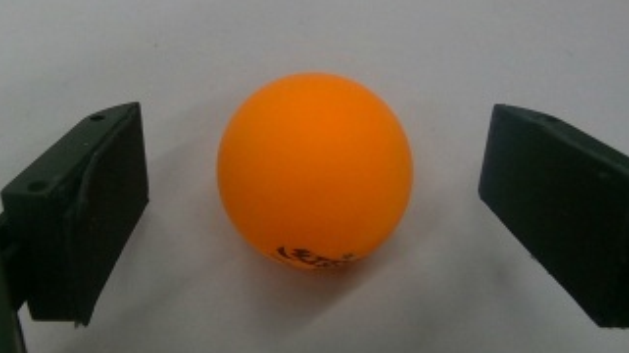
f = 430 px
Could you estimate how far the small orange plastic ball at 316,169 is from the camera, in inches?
3.0 in.
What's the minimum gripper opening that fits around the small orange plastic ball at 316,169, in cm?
3.9 cm.
